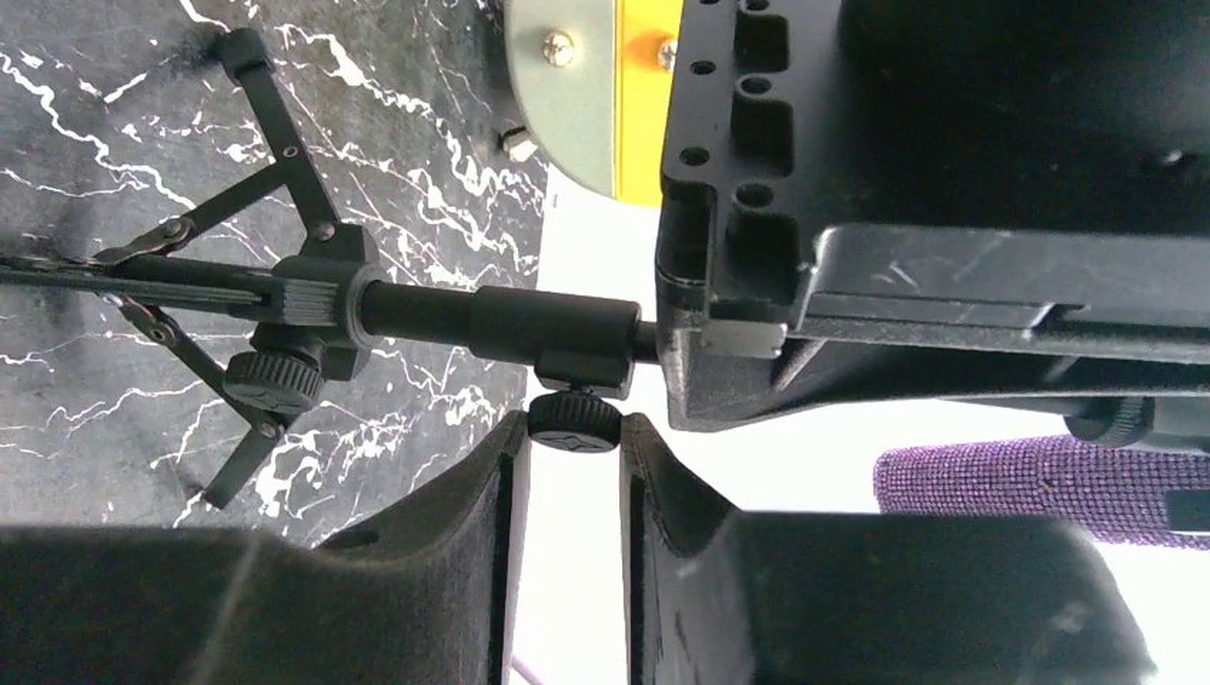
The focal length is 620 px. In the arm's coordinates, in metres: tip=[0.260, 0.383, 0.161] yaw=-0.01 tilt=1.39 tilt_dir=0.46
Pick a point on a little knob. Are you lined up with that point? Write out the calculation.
Little knob: pixel (574, 421)
Spot straight below the gripper: (69, 373)
Error right in the picture ≈ -0.011 m (as if seen from straight overhead; perspective puts the point's pixel right of the landing spot)
Error up in the picture ≈ 0.006 m (as if seen from straight overhead; perspective puts the point's pixel below the landing spot)
Picture right, in the arm's axes = (cos(yaw), sin(yaw)) = (cos(-0.01), sin(-0.01)) = (1.000, -0.010)
Picture up, in the arm's axes = (-sin(yaw), cos(yaw)) = (0.010, 1.000)
Move = error right · picture right + error up · picture up = -0.011 · (1.000, -0.010) + 0.006 · (0.010, 1.000) = (-0.011, 0.006) m
Target = tip + move = (0.260, 0.383) + (-0.011, 0.006) = (0.249, 0.389) m
Distance to move = √((-0.011)² + 0.006²) = 0.013 m
Lined up (within 0.02 m)? 0.013 < 0.02, so yes
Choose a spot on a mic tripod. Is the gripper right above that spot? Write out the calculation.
Mic tripod: pixel (428, 317)
Spot straight below the gripper: (69, 373)
Error right in the picture ≈ 0.002 m
Error up in the picture ≈ 0.024 m
Picture right, in the arm's axes = (cos(yaw), sin(yaw)) = (cos(-0.01), sin(-0.01)) = (1.000, -0.010)
Picture up, in the arm's axes = (-sin(yaw), cos(yaw)) = (0.010, 1.000)
Move = error right · picture right + error up · picture up = 0.002 · (1.000, -0.010) + 0.024 · (0.010, 1.000) = (0.002, 0.024) m
Target = tip + move = (0.260, 0.383) + (0.002, 0.024) = (0.262, 0.407) m
Distance to move = √(0.002² + 0.024²) = 0.024 m
Lined up (within 0.02 m)? 0.024 ≥ 0.02, so no
